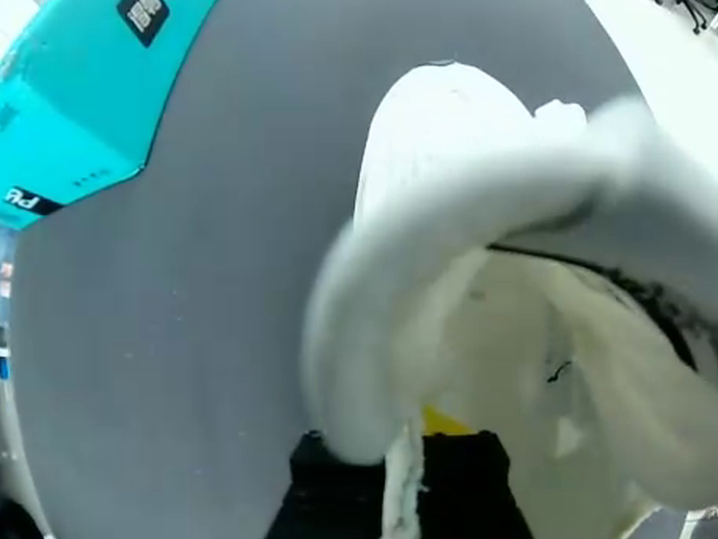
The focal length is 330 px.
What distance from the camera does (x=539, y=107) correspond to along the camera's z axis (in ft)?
0.581

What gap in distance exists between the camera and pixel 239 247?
0.609 ft

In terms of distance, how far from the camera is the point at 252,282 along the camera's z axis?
180 mm

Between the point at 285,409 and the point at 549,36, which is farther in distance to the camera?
the point at 549,36

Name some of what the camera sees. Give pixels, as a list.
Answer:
- shoe [563,308]
- shoebox [77,69]

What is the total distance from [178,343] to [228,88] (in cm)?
18.8

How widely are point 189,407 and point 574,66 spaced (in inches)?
14.31

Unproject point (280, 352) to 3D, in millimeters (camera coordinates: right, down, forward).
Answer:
(-43, 44, 170)

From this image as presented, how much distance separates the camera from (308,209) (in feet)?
0.602

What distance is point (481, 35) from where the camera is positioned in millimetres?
196

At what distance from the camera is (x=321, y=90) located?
0.660ft

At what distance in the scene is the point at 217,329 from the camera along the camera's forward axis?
0.585 ft

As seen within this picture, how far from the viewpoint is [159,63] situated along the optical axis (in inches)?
8.10

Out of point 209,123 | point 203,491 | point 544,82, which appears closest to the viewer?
point 203,491

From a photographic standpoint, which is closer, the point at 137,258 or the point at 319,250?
the point at 319,250

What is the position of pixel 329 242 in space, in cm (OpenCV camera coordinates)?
(-1.6, -1.4, 17.8)

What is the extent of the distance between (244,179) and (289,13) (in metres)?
0.179

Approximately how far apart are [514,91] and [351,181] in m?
0.128
